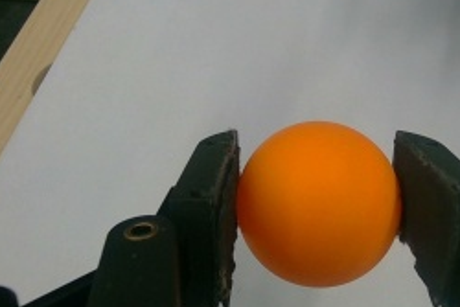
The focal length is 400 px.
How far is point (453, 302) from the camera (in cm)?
6.9
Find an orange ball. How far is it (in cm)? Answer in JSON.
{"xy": [317, 201], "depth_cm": 7.5}
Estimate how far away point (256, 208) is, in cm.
8.1
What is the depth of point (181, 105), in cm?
33.3
